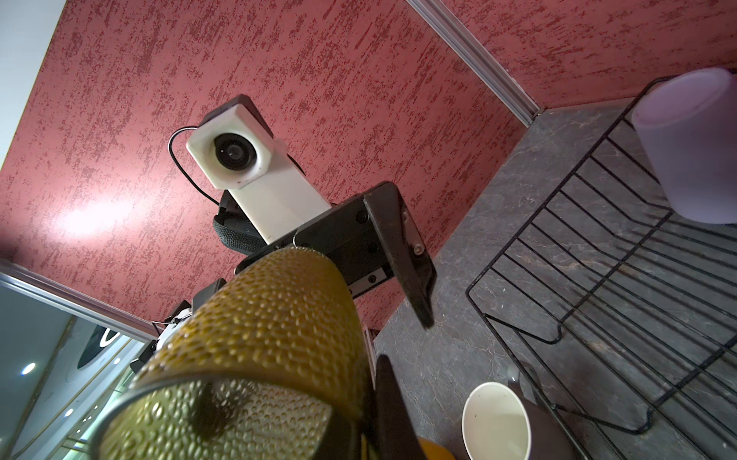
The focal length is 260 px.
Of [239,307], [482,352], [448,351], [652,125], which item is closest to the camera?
[239,307]

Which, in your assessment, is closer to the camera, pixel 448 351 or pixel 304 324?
pixel 304 324

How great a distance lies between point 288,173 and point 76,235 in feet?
2.606

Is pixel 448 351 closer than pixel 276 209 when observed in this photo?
No

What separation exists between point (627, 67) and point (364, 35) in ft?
1.621

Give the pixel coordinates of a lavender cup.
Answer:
(694, 147)

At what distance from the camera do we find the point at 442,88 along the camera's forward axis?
2.130ft

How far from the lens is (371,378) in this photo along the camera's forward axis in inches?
3.08

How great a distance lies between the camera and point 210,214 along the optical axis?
65.2 centimetres

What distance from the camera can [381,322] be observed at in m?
0.812

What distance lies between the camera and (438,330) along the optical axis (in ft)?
1.815

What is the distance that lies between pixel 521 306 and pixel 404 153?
42.3cm

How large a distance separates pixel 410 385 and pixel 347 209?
0.511 meters

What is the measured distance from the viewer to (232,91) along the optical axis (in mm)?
586

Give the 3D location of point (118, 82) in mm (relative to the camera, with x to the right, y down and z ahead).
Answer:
(-524, -283, 551)

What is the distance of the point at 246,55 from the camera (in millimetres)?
572

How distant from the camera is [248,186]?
15.7cm

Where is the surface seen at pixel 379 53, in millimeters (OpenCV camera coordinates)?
(35, -374, 608)
